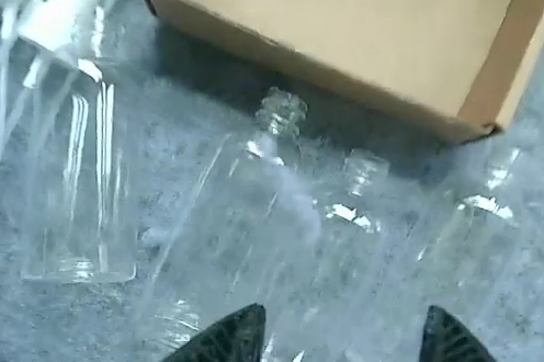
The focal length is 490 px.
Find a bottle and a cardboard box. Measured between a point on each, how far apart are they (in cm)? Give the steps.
Bottle: at (462, 248), depth ≈ 22.5 cm
Cardboard box: at (432, 45), depth ≈ 22.8 cm
Gap in the image plane ≈ 9.4 cm
Depth gap = 22.8 - 22.5 = 0.3 cm
Total distance = √(gap in the image plane² + depth gap²) = √(9.4² + 0.3²) = 9.4 cm
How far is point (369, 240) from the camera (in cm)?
22.3
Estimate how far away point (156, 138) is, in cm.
22.2
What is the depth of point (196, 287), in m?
0.221
